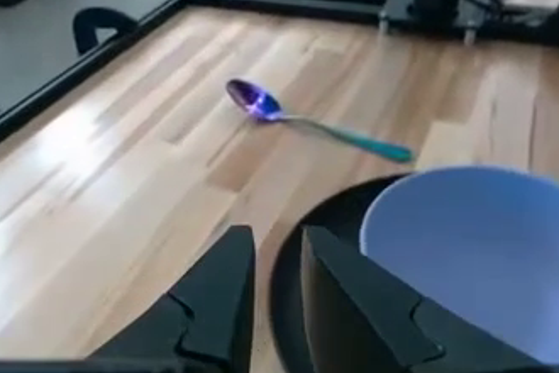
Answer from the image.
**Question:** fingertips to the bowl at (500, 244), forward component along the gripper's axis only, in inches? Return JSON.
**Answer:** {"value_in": 8.7}

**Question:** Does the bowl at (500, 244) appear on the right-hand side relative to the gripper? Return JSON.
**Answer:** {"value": true}

